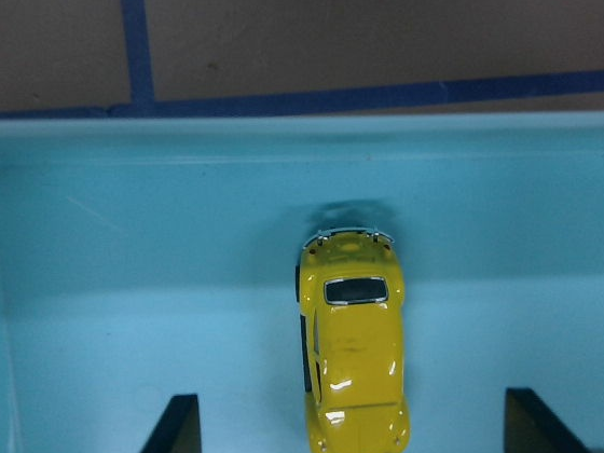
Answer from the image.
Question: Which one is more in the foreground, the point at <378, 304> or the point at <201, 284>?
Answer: The point at <378, 304>

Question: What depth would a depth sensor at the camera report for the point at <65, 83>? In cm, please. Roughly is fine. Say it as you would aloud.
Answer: Twenty-three centimetres

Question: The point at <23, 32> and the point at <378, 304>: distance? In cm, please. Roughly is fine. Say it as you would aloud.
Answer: Nineteen centimetres

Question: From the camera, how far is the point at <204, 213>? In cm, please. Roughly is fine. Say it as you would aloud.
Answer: Twenty-two centimetres

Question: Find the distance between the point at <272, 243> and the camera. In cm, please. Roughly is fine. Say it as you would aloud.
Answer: Twenty-three centimetres

